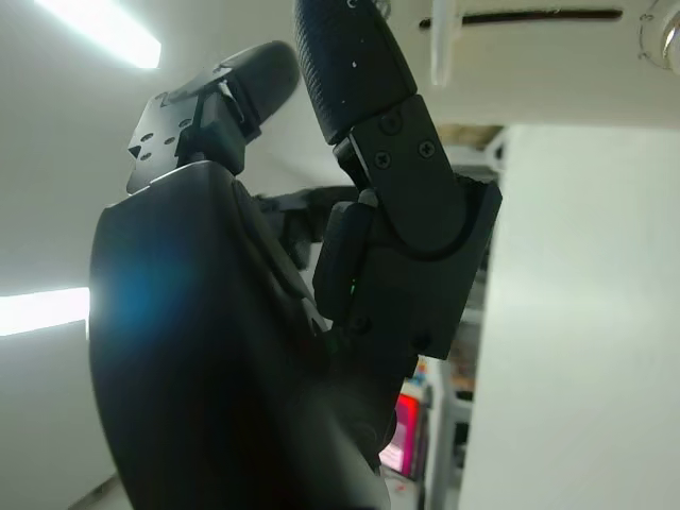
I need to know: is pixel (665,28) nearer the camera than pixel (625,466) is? yes
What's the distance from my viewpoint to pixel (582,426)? 0.248 meters
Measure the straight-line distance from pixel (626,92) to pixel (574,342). 0.228 meters
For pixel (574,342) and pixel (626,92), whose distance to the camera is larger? pixel (574,342)
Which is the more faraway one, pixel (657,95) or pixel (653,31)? pixel (657,95)
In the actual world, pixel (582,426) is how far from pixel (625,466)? 0.060 meters
